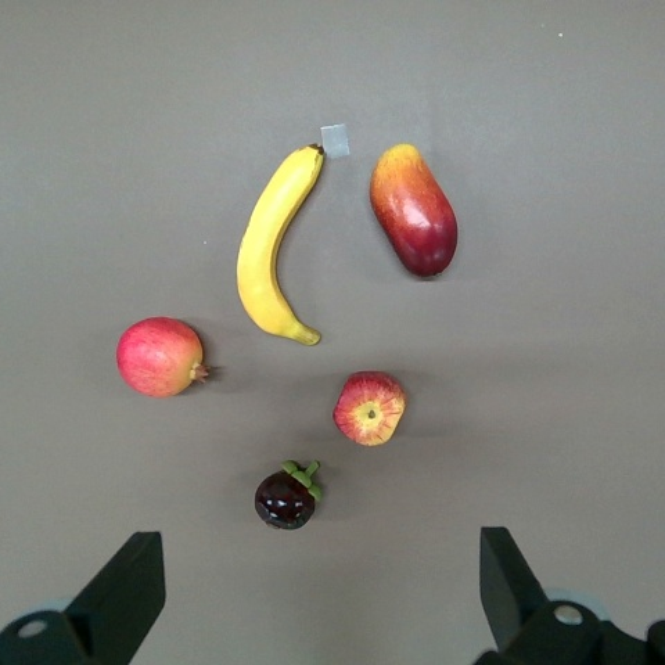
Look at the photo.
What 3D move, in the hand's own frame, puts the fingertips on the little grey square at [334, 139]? 1.4 cm to the left, then 22.2 cm up, then 37.0 cm forward
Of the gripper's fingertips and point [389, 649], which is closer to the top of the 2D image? the gripper's fingertips
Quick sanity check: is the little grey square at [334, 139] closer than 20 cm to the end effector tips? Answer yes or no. no
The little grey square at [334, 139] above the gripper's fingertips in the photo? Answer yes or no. yes
